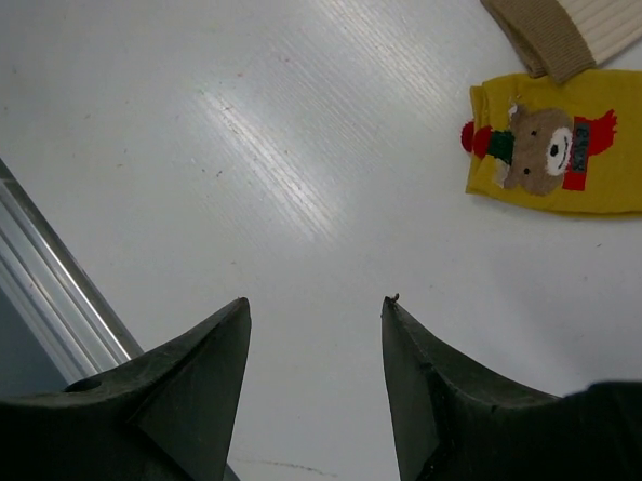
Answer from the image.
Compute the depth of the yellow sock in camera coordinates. around 247 millimeters
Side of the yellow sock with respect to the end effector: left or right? right
